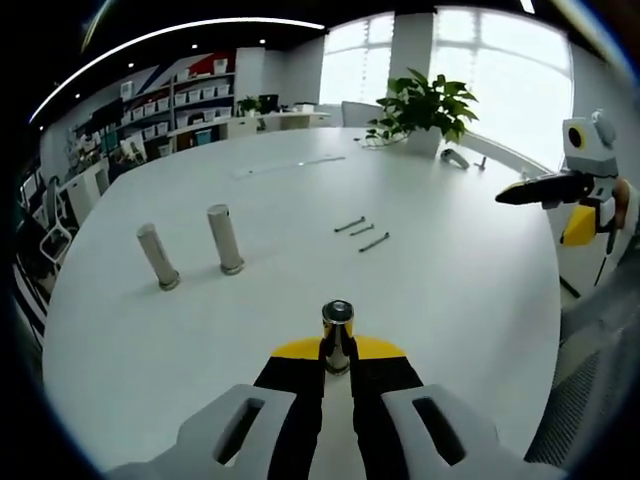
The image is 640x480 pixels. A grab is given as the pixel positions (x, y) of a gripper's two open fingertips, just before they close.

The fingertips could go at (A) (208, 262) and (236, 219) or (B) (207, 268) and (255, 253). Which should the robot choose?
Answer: A

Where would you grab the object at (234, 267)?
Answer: [[203, 245], [245, 232]]

